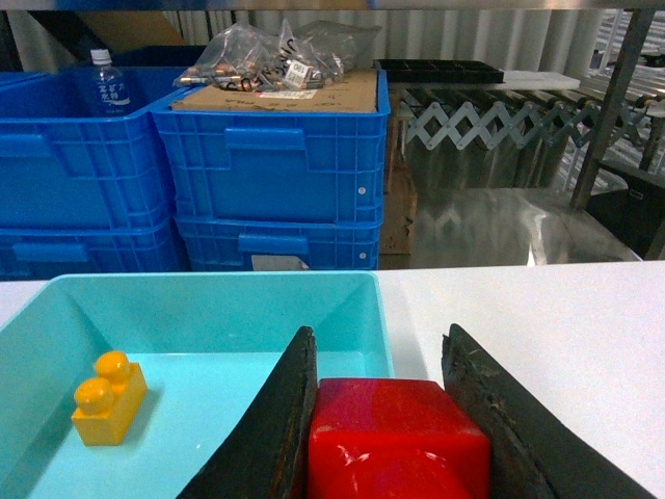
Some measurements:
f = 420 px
depth reading for point x=379, y=210	62.3 cm
point x=444, y=306 range from camera	52.7 cm
point x=283, y=227 compared to point x=569, y=85, nearer	Point x=283, y=227
